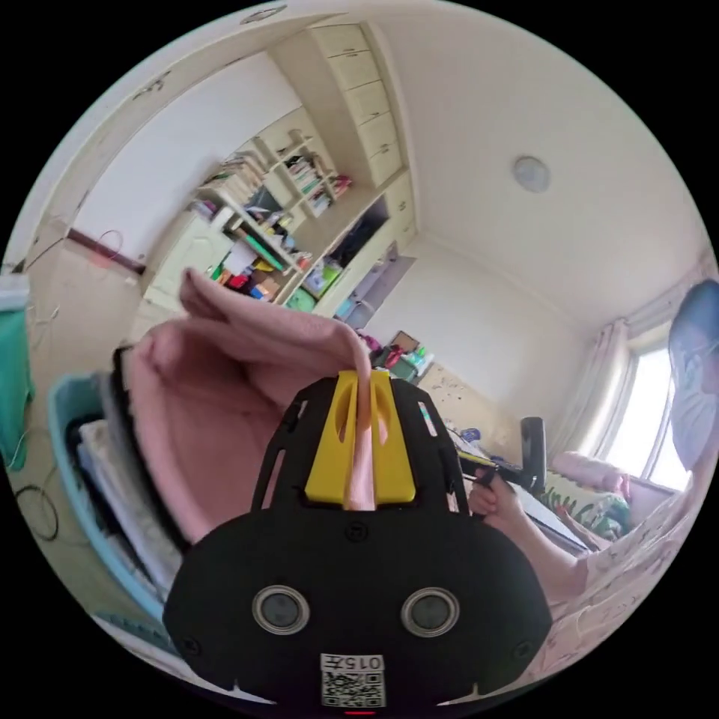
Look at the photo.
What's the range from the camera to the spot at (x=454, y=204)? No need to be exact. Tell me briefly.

Close to 2.9 m.

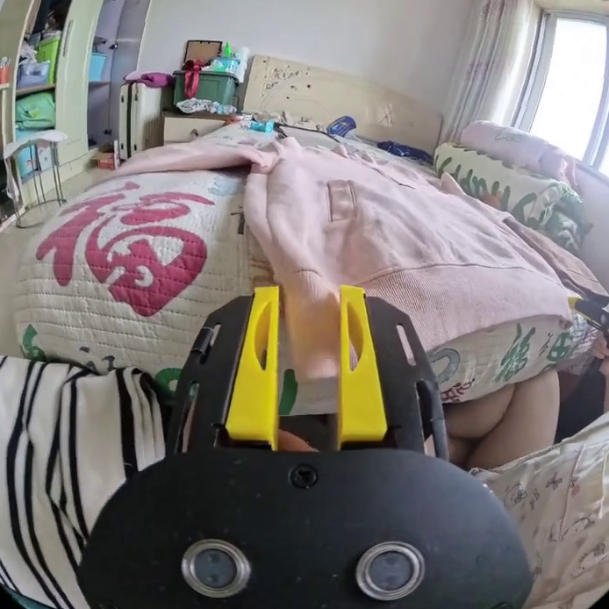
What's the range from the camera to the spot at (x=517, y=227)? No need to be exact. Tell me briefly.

Close to 0.9 m.

